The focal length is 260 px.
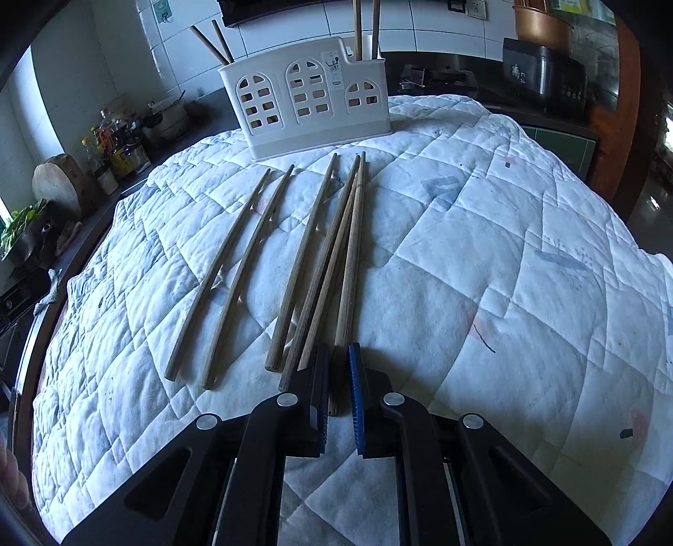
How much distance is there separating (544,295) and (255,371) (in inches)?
7.03

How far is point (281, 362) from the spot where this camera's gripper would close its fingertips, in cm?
3.0

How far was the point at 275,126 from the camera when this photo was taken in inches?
10.70

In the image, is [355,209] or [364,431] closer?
[364,431]

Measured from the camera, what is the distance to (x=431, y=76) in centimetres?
55.6

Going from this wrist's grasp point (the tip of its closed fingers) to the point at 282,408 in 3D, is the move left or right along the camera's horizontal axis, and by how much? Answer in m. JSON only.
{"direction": "left", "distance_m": 0.018}

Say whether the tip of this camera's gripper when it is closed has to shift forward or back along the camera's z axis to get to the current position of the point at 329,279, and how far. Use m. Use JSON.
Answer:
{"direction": "forward", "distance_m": 0.026}

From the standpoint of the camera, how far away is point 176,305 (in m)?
0.17

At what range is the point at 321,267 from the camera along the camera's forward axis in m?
0.16

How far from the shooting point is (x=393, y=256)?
165 millimetres

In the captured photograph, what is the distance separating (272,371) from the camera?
12.7 centimetres

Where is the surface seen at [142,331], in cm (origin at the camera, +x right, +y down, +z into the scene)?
(-15.5, 3.6, 16.4)

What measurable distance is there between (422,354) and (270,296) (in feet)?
0.32

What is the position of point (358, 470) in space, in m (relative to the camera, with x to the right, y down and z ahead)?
(0.010, 0.081, 0.093)

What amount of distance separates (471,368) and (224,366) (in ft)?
0.44

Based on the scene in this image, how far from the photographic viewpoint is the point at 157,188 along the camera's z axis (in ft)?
1.20

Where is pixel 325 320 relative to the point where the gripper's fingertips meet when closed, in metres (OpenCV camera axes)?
(-0.007, -0.018, 0.013)

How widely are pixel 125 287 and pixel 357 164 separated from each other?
274 millimetres

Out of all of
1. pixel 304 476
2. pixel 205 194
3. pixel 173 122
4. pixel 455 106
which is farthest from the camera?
pixel 173 122

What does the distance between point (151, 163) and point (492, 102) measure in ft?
3.48

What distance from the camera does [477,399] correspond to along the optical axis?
10.1 centimetres

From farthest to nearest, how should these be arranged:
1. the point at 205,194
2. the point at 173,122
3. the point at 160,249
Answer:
1. the point at 173,122
2. the point at 205,194
3. the point at 160,249

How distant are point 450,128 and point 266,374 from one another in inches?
14.63

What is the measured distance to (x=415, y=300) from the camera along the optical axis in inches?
5.54

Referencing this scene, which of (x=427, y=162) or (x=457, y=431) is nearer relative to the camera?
(x=457, y=431)

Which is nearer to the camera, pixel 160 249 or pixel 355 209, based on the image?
pixel 355 209

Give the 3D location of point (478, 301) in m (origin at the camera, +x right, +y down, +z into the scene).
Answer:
(0.082, 0.009, 0.133)
